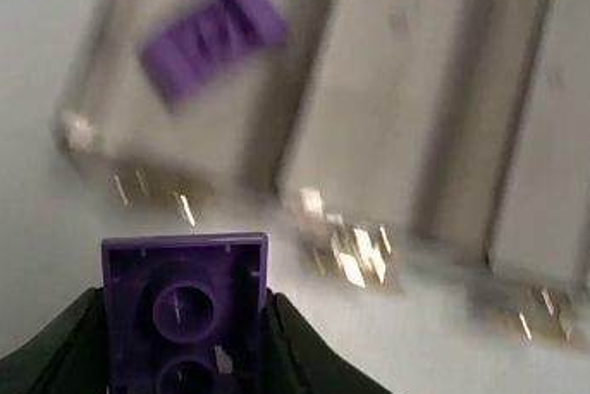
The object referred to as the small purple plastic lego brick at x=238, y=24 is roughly 6 cm long.
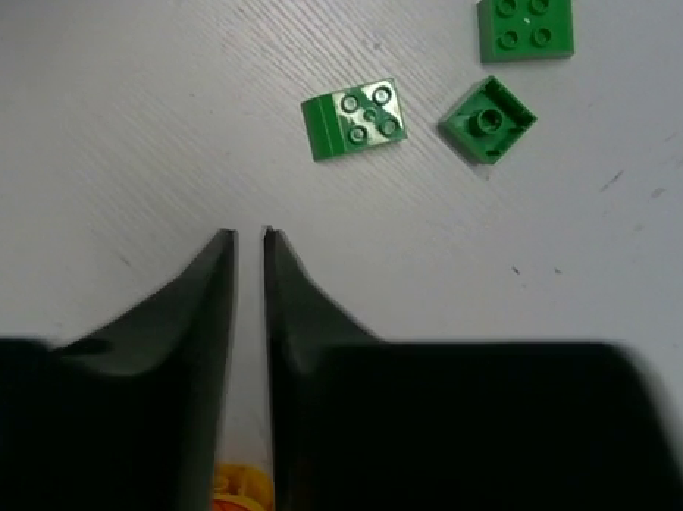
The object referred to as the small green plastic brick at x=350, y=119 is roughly 5 cm long.
